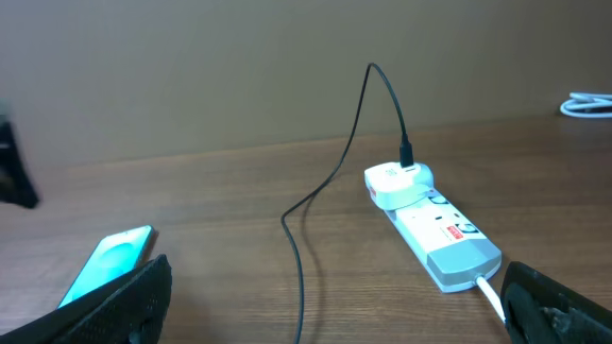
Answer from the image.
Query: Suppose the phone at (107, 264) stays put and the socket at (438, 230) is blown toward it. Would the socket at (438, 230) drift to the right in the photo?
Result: No
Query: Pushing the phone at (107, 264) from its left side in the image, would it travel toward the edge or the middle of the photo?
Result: The middle
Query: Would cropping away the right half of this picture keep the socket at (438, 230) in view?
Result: No
